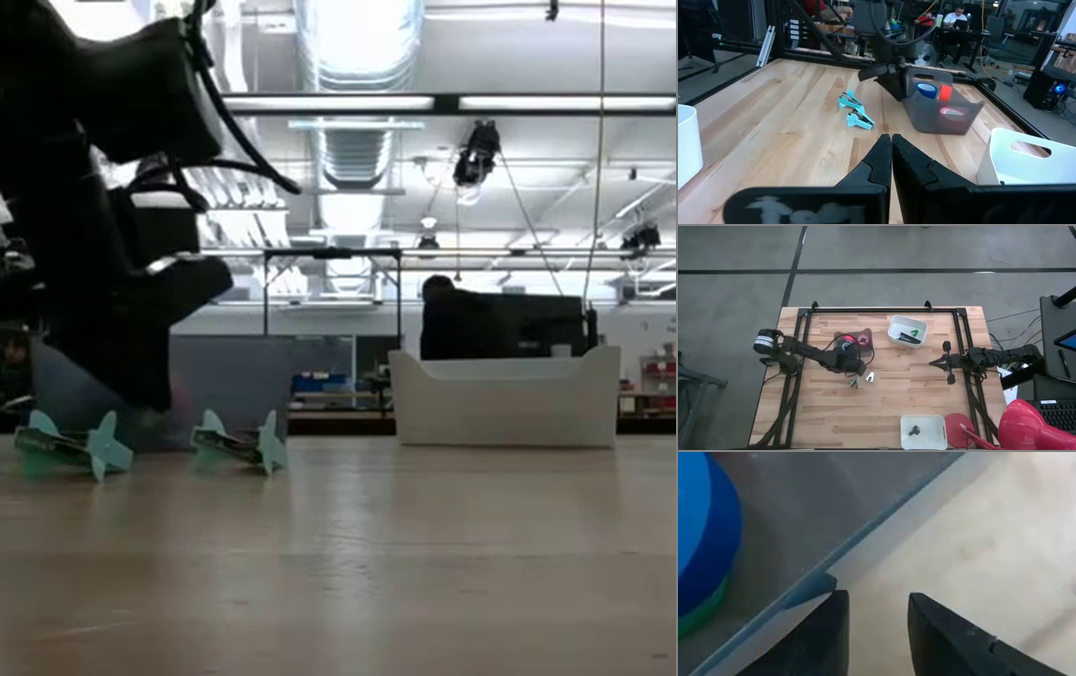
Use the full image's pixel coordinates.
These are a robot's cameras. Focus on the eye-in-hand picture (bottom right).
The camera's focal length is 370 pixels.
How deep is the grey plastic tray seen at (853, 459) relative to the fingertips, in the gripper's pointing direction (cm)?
Still 7.7 centimeters.
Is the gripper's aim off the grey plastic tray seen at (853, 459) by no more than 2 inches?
yes
